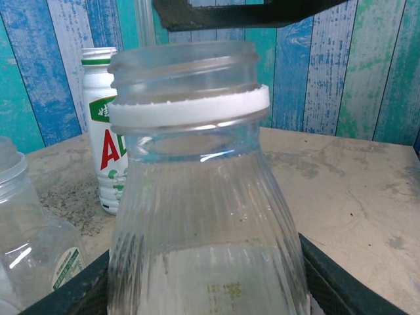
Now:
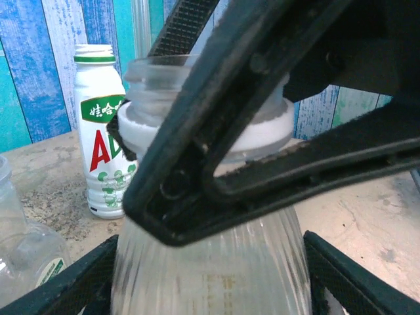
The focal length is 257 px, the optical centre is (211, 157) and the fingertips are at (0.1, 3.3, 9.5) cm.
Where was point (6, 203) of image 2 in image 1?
[25, 196]
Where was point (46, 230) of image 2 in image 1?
[62, 222]
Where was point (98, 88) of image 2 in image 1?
[105, 89]
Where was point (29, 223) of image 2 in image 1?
[47, 215]
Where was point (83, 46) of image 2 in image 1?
[90, 49]
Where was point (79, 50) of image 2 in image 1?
[86, 54]
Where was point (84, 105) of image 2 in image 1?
[92, 106]
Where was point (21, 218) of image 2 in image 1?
[39, 210]
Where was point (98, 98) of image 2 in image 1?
[106, 98]
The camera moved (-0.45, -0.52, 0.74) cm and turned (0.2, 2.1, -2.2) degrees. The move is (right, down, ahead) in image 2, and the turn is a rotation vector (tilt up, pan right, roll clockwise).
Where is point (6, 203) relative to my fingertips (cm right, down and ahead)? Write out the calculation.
In image 1: (25, 196)
Lens distortion: small
Corrected for the turn = (25, 196) rotated by (-0.2, -2.1, 2.2) degrees = (9, 190)
Shift in y = 190 − 203 = -13 px
Pixels from centre = 190 − 157 = 33 px
Depth = (focal length × move down − pixels from centre × move ahead) ÷ shift = (257 × (-0.52) − 33 × 0.74) ÷ (-13) = (-133.64 − 24.42) ÷ (-13) = -158.06 ÷ (-13) = 12.2 cm
Right of the camera = (x − centre x) × depth ÷ focal length = (6 − 211) × 12.2 ÷ 257 = -9.7 cm
Down from the camera = (y − centre y) × depth ÷ focal length = (203 − 157) × 12.2 ÷ 257 = 2.2 cm
Offset = (right, down, depth) − fingertips = (-9.7, 2.2, 12.2) − (0.1, 3.3, 9.5) = (-9.8, -1.1, 2.7) cm
Between the fingers? no
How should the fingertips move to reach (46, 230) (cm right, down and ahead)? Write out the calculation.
In image 1: (62, 222)
Lens distortion: small
Corrected for the turn = (62, 222) rotated by (-0.2, -2.1, 2.2) degrees = (47, 218)
Shift in y = 218 − 230 = -12 px
Pixels from centre = 218 − 157 = 61 px
Depth = (focal length × move down − pixels from centre × move ahead) ÷ shift = (257 × (-0.52) − 61 × 0.74) ÷ (-12) = (-133.64 − 45.14) ÷ (-12) = -178.78 ÷ (-12) = 14.9 cm
Right of the camera ≈ -9.7 cm
Down from the camera ≈ 4.3 cm
Offset = (right, down, depth) − fingertips = (-9.7, 4.3, 14.9) − (0.1, 3.3, 9.5) = (-9.8, 1.0, 5.4) cm
Between the fingers? no
